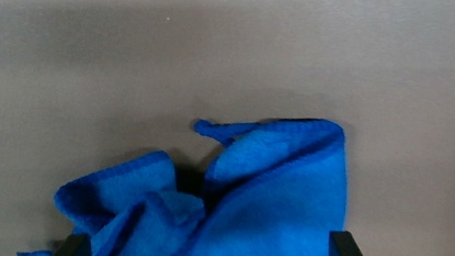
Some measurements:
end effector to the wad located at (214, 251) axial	3.2 cm
